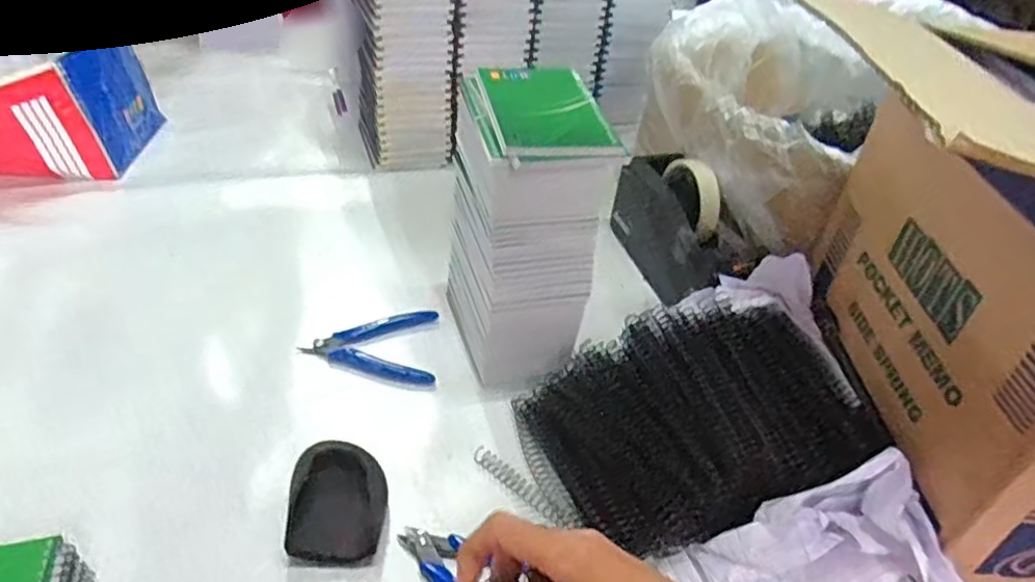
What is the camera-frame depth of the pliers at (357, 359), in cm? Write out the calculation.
Edges: (298, 349), (438, 314)
Actual span across the line of sight ~ 13.0 cm
Span in pixels = sqrt((438 - 298)**2 + (349 - 314)**2) = 144 px
Focal length ~ 680 px
Depth = focal length * actual span / span in pixels = 680 * 13.0 / 144 = 61.4 cm
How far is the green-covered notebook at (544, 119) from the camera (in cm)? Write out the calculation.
Edges: (462, 78), (626, 153)
Actual span across the line of sight ~ 13.1 cm
Span in pixels = sqrt((626 - 462)**2 + (153 - 78)**2) = 180 px
Depth = focal length * actual span / span in pixels = 680 * 13.1 / 180 = 49.5 cm
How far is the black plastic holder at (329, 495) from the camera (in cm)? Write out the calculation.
Edges: (336, 440), (336, 567)
Actual span across the line of sight ~ 9.0 cm
Span in pixels = 567 - 440 = 127 px
Depth = focal length * actual span / span in pixels = 680 * 9.0 / 127 = 48.2 cm
